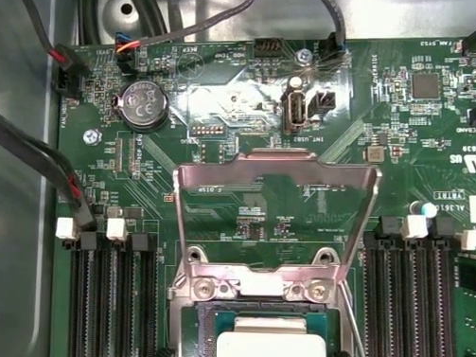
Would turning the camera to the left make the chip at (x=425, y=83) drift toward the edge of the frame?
Yes.
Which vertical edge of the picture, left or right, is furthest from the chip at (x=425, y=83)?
Left.
